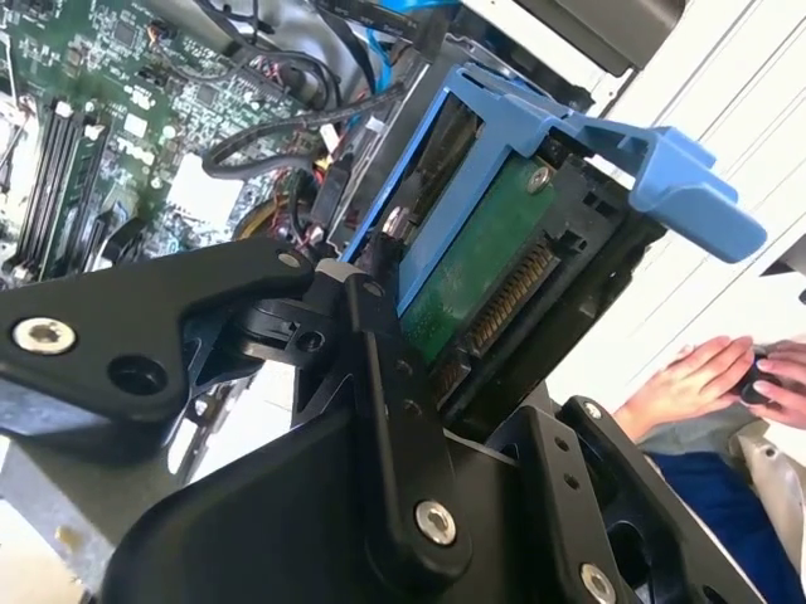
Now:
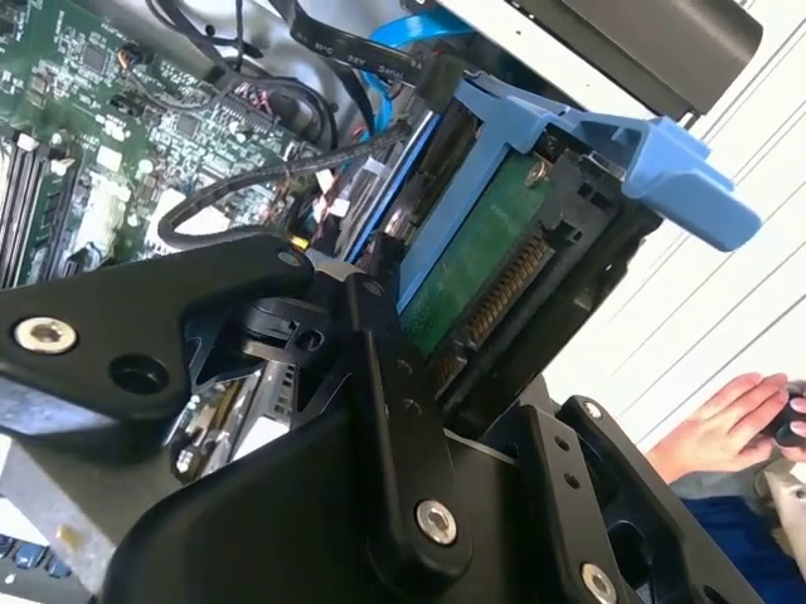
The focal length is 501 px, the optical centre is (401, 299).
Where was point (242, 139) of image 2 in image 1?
[256, 107]
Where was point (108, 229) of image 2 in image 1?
[133, 191]
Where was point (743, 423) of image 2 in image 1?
[714, 383]
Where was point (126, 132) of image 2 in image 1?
[151, 101]
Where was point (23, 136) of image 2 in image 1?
[61, 104]
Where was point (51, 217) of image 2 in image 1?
[83, 178]
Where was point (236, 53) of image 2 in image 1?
[251, 29]
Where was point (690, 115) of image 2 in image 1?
[631, 70]
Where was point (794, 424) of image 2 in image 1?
[757, 383]
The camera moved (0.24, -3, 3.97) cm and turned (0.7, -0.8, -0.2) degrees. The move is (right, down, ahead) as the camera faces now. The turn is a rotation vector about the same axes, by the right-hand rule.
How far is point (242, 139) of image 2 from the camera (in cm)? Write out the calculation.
Same point in image 1: (256, 107)
Lens distortion: small
Without the rotation = (256, 107) rotated by (-0.7, 0.8, 0.2) degrees = (265, 114)
Disparity in y = 114 - 139 = -25 px
Pixels from centre = 114 - 299 = -185 px
Depth = (focal length * move down - pixels from centre * move ahead) / disparity = (501 * (-3) - (-185) * 3.97) / (-25) = (-1503 - (-734.45)) / (-25) = -768.55 / (-25) = 30.7 cm
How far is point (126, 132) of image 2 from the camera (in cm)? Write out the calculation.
Same point in image 1: (151, 101)
Lens distortion: small
Without the rotation = (151, 101) rotated by (-0.7, 0.8, 0.2) degrees = (162, 109)
Disparity in x = 162 - 126 = 36 px
Pixels from centre = 162 - 401 = -239 px
Depth = (focal length * move right - pixels from centre * move ahead) / disparity = (501 * 0.24 - (-239) * 3.97) / 36 = (120.24 - (-948.83)) / 36 = 1069.07 / 36 = 29.7 cm
